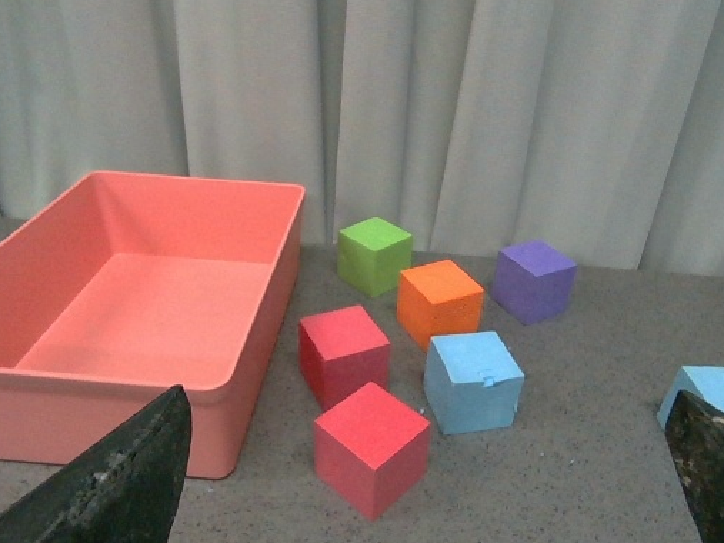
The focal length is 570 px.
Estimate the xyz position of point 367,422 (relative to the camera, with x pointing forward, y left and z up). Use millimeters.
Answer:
(389, -4, -104)

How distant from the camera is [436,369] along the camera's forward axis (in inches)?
18.41

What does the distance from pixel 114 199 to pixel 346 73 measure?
295 mm

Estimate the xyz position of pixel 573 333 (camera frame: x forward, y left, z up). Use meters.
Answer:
(0.597, -0.224, -0.066)

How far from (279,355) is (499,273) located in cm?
25.4

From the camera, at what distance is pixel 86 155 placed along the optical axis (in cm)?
71.8

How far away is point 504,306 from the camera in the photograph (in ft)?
2.06

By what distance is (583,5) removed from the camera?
0.58 m

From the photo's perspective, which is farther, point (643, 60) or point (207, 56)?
point (207, 56)

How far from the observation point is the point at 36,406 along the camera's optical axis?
1.233ft

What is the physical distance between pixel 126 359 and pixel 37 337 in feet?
0.31

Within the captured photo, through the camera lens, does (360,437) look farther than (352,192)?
No

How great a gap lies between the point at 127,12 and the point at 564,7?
46.0 centimetres

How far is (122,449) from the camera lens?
3.10 inches

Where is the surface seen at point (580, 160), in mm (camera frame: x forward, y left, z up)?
(651, -249, 126)

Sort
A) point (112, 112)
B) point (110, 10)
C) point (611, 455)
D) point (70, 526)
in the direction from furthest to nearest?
point (112, 112) > point (110, 10) > point (611, 455) > point (70, 526)

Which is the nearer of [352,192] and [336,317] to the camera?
[336,317]

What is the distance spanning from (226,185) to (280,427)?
0.29 meters

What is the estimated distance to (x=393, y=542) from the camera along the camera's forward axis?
1.225 ft

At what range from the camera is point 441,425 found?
0.46 metres

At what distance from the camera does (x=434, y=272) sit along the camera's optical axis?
1.847ft

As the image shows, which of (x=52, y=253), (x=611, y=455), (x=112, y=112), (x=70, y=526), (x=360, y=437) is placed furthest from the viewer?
(x=112, y=112)

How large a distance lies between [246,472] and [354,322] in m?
0.15
